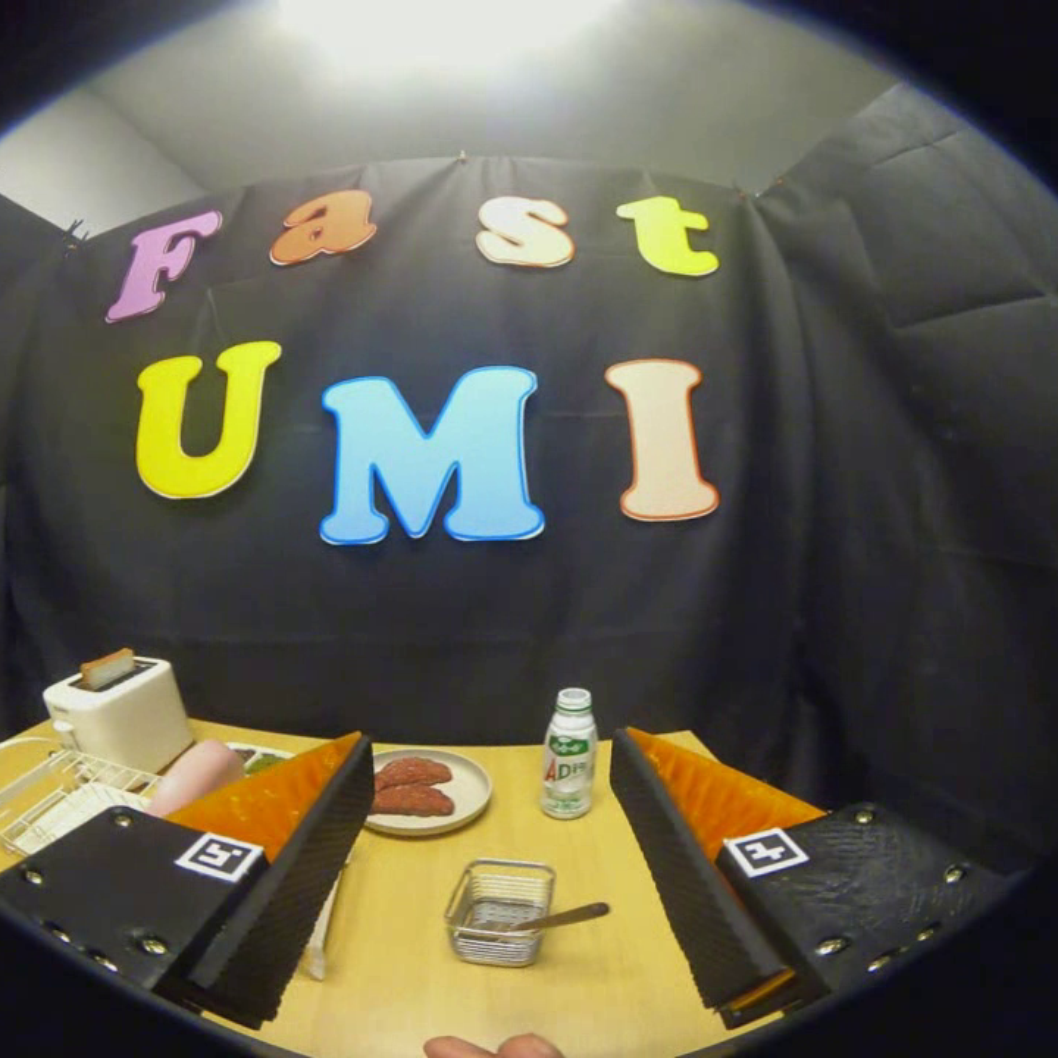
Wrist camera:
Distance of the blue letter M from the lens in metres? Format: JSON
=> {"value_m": 0.706}
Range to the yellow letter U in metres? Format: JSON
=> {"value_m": 0.684}
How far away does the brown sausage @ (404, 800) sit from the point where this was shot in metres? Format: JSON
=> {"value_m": 0.501}
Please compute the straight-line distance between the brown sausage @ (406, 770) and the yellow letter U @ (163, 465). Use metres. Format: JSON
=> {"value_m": 0.698}
